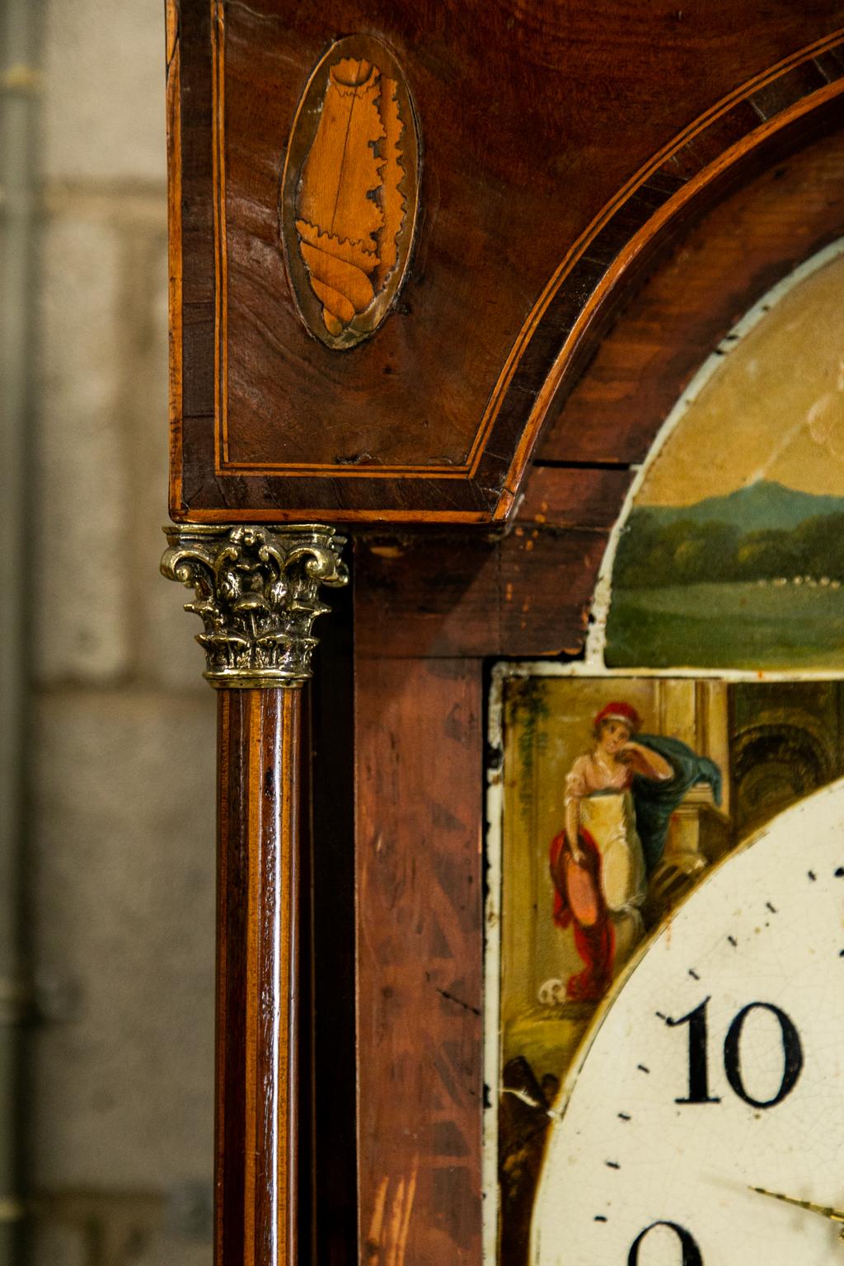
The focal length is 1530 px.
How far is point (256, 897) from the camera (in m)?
0.391
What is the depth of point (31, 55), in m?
0.536
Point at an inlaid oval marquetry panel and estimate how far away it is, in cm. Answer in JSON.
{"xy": [351, 190], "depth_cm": 39.1}
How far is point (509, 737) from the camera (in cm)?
44.2
